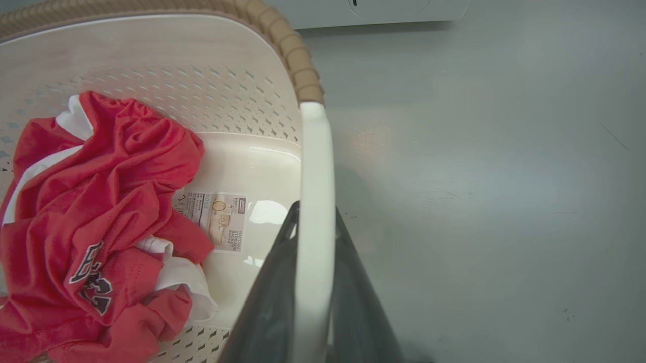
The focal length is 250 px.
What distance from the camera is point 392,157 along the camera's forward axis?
0.846ft

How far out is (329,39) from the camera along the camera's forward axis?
0.279 meters

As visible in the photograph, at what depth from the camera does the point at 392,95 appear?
26.3cm
